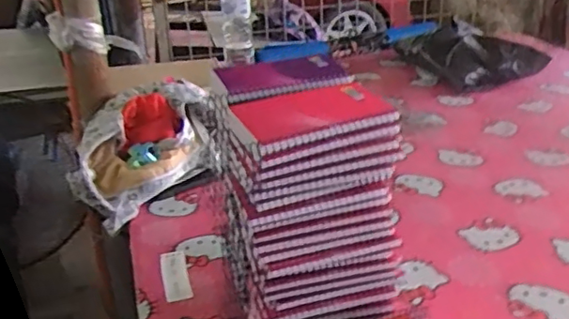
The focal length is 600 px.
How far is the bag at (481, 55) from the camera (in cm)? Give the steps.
Edge pixels: (393, 45), (550, 60)
True size: about 40.1 cm
Size in the image = sqrt((550 - 393)^2 + (60 - 45)^2) = 158 px
Depth = focal length * true size / size in the image = 600 * 40.1 / 158 = 152.3 cm
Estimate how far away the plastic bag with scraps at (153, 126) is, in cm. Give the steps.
Edge pixels: (71, 190), (208, 92)
True size: about 27.9 cm
Size in the image = sqrt((208 - 71)^2 + (190 - 92)^2) = 168 px
Depth = focal length * true size / size in the image = 600 * 27.9 / 168 = 99.6 cm
